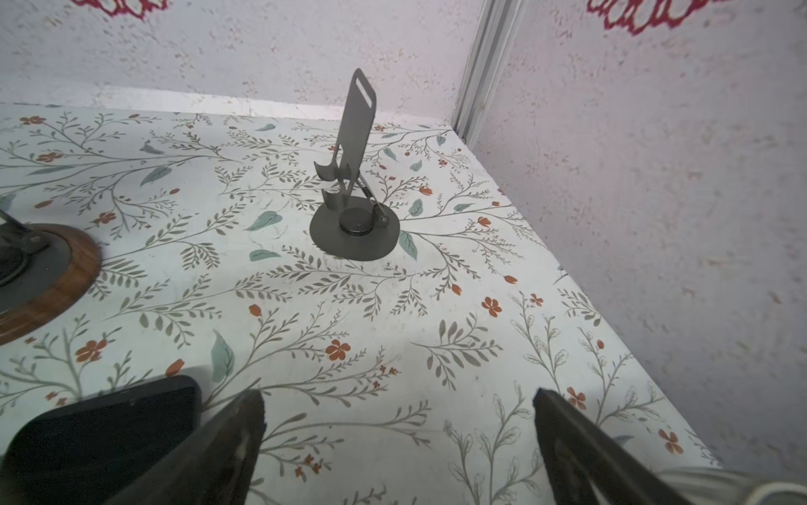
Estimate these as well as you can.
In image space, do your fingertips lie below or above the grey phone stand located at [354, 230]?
Below
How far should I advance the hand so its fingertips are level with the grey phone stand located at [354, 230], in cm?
17.5 centimeters
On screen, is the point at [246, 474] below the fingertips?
Yes
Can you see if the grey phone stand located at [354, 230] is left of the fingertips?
Yes
